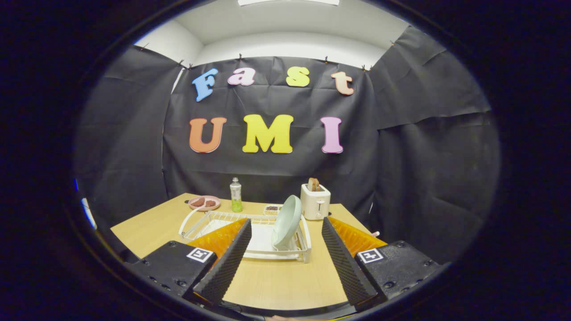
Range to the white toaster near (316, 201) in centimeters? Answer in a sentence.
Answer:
It's roughly 65.1 cm from the lens.
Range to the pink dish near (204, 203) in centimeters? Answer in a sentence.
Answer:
It's roughly 73.9 cm from the lens.
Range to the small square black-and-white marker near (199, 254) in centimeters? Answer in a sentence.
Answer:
It's roughly 5.5 cm from the lens.
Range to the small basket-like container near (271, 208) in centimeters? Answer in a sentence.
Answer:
It's roughly 78.6 cm from the lens.
